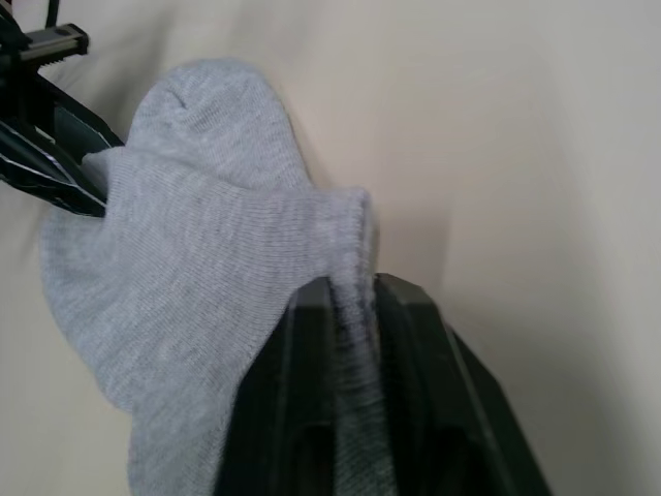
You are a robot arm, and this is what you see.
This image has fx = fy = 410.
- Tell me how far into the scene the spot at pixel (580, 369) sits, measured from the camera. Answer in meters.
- Looks like 0.085 m.
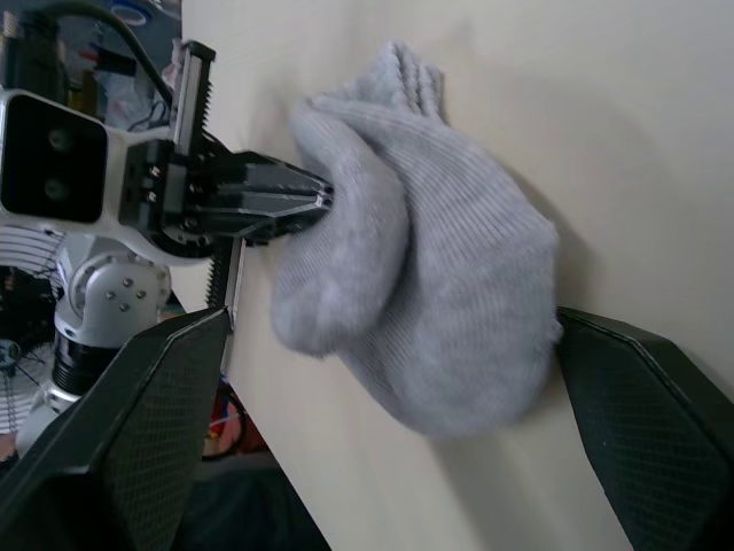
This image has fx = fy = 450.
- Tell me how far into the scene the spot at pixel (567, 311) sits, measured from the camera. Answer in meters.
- Looks like 0.091 m.
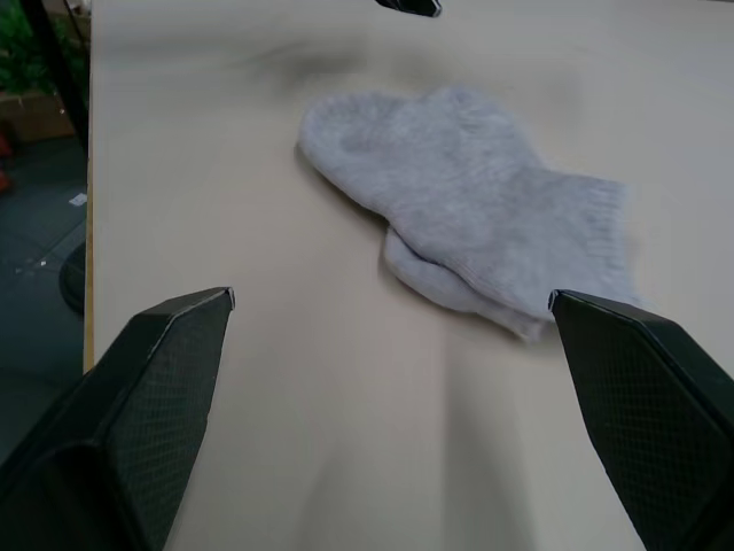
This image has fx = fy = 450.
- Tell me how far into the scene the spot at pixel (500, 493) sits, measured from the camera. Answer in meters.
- Looks like 0.112 m.
